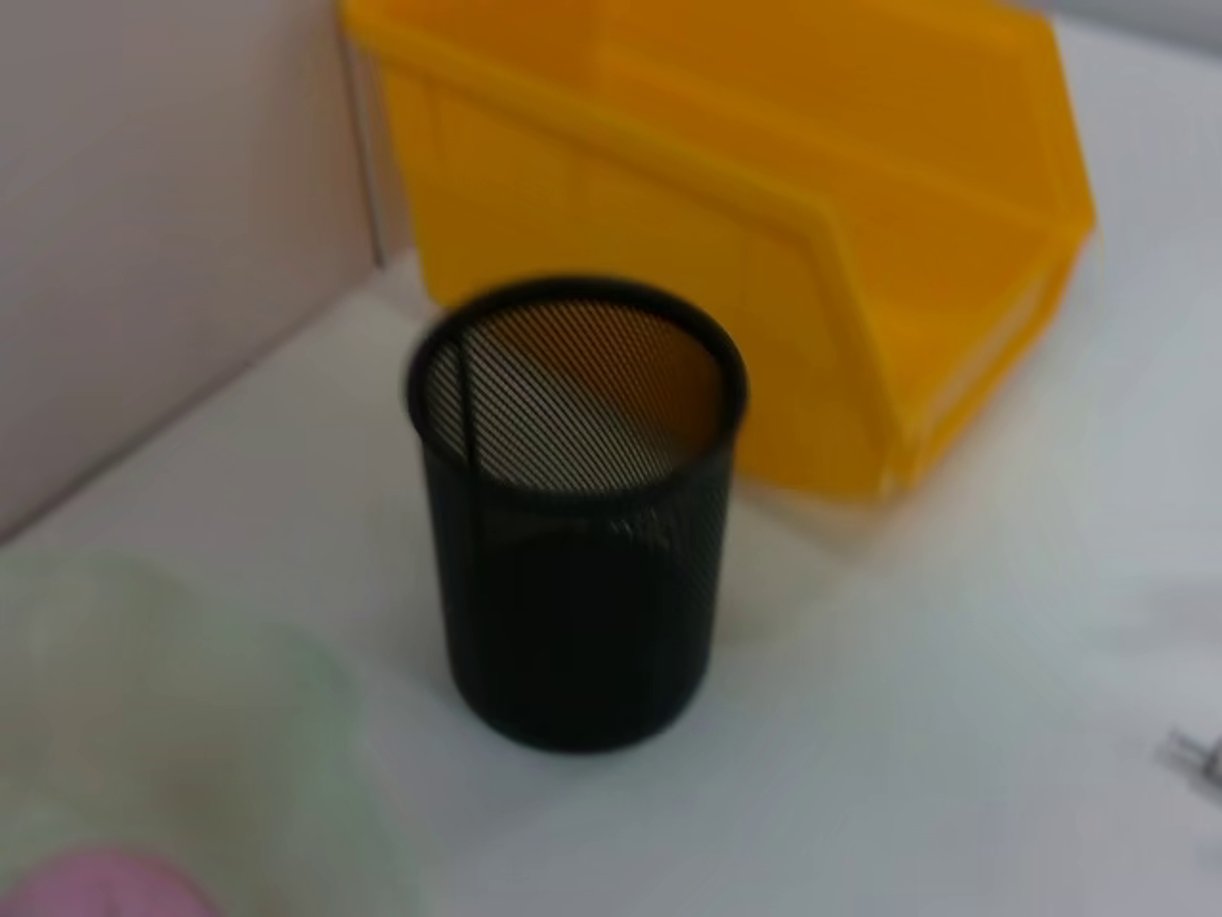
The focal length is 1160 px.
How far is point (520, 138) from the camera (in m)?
0.36
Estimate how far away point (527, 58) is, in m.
0.44
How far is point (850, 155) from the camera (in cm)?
42.8
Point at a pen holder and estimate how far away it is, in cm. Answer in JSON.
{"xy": [571, 516], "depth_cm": 25.2}
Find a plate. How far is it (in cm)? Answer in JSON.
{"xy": [170, 709], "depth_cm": 29.5}
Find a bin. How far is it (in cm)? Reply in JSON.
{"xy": [764, 230], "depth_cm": 31.7}
